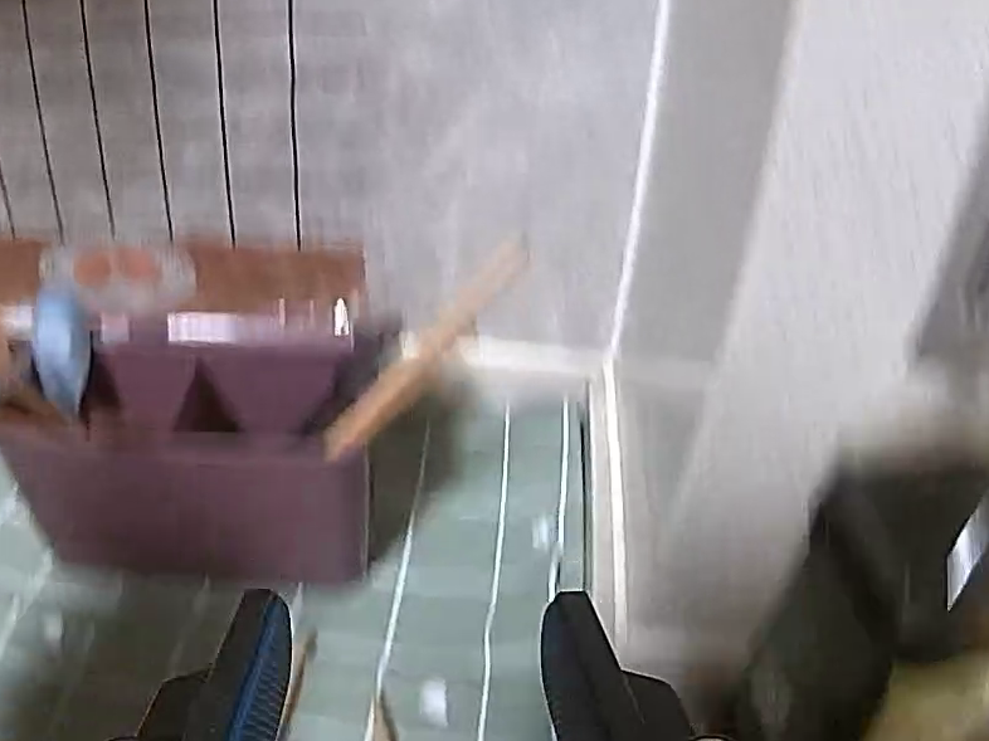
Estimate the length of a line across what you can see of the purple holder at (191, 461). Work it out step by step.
True size ≈ 11.8 cm
Edges: (189, 345), (189, 574)
Size in the image = 574 - 345 = 229 px
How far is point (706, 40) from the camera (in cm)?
25.2
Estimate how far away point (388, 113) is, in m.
0.383
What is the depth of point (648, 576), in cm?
29.0
